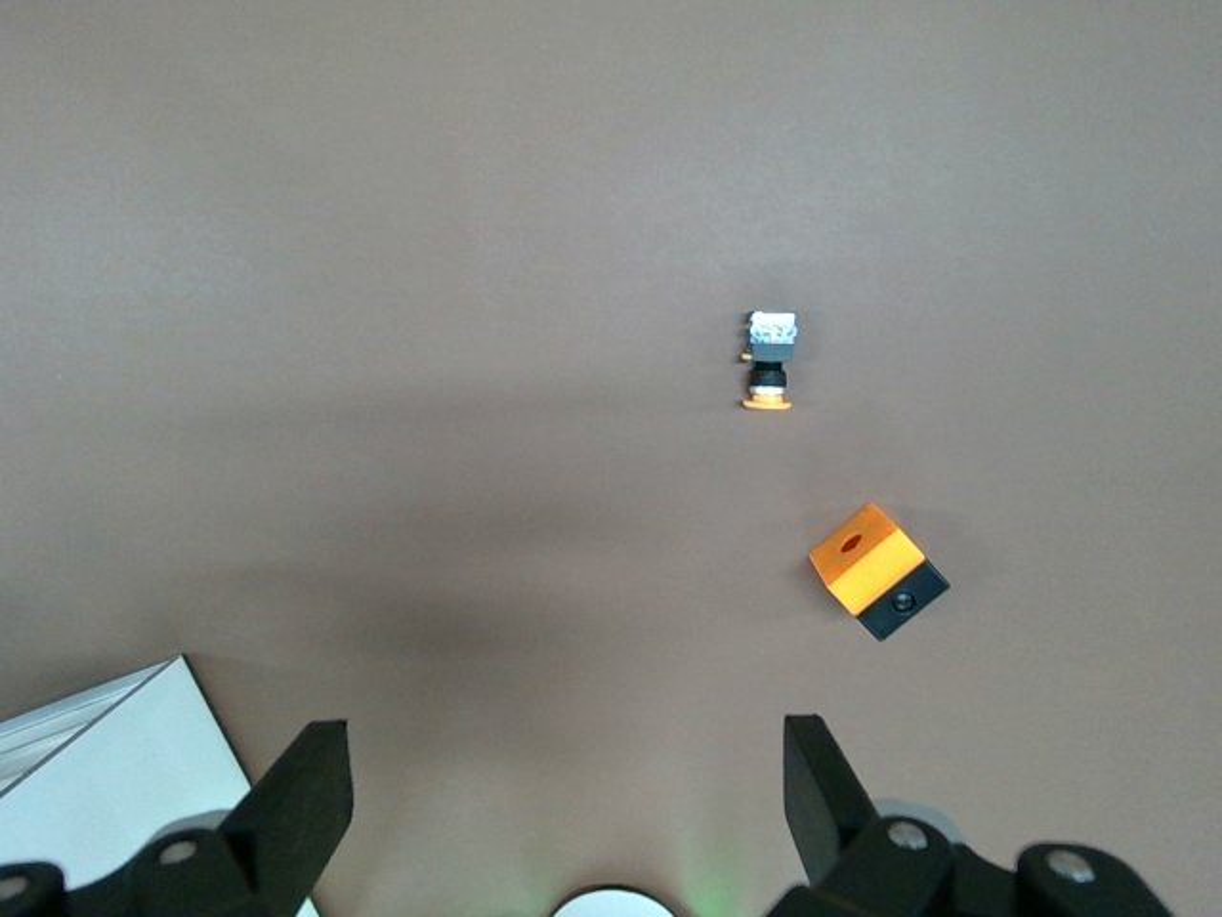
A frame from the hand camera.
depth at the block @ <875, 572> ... 22.3 in.
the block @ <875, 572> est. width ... 3.6 in.
